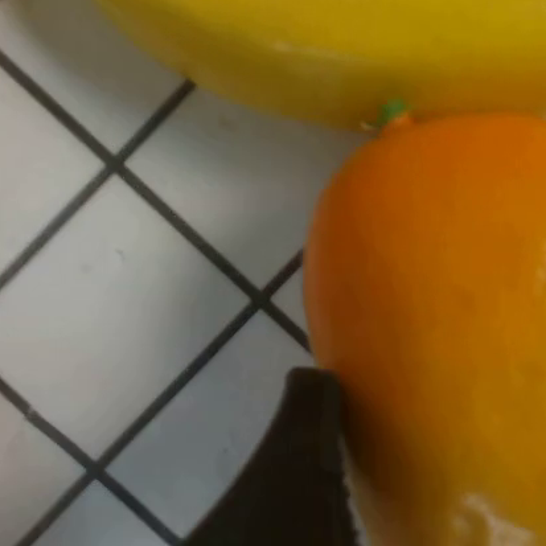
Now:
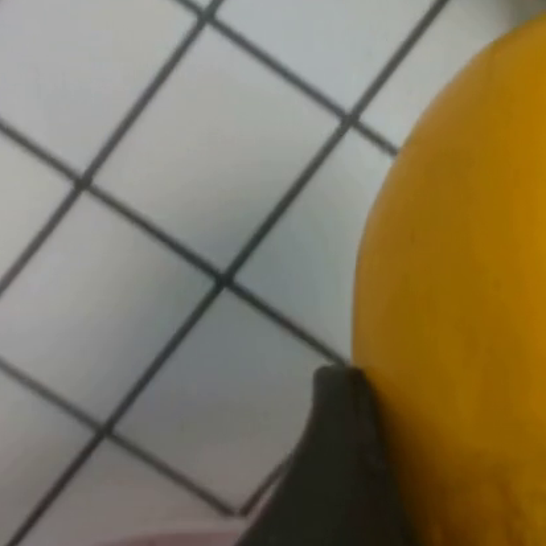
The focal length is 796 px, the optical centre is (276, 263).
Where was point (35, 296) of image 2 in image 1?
out of view
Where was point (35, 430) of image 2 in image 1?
out of view
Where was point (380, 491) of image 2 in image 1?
on the gripper
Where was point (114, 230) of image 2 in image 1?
out of view
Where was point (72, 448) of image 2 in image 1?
out of view
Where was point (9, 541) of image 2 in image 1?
out of view
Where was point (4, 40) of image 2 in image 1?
out of view
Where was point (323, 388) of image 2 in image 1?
on the gripper
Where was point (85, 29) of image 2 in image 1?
out of view
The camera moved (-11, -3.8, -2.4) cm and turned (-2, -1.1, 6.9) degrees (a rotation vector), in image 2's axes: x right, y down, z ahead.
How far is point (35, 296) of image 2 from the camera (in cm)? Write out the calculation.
Same point in image 1: out of view, so can't triangulate
Depth by eye ≈ 19.8 cm
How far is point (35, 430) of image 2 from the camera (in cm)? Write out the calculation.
Same point in image 1: out of view, so can't triangulate
Depth by eye ≈ 20.2 cm
